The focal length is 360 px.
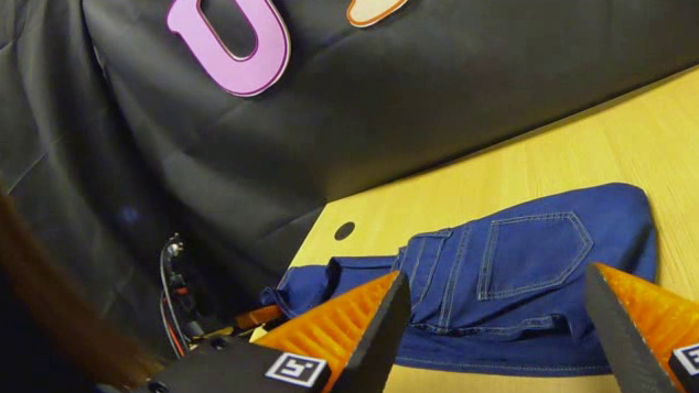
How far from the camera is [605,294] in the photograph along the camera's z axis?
0.356ft

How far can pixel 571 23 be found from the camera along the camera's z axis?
0.41 m

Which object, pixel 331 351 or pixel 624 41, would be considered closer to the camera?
pixel 331 351

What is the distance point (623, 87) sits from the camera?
0.46 meters

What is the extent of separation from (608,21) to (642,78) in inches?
5.80

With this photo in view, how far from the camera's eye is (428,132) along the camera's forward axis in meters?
0.66

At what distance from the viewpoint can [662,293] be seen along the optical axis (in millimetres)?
91

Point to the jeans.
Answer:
(524,260)

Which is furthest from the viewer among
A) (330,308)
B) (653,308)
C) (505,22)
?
(505,22)

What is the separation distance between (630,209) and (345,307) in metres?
0.33

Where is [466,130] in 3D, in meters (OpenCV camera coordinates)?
(0.219, -0.140, 0.629)

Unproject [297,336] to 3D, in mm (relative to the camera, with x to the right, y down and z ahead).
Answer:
(-23, 55, 117)

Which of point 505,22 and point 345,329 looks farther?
point 505,22

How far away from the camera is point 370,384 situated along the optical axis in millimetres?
104

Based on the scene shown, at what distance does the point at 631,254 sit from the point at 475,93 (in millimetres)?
426

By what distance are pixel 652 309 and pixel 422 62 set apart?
1.870ft

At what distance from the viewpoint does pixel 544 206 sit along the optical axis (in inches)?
15.02

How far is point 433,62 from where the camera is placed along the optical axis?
1.825ft
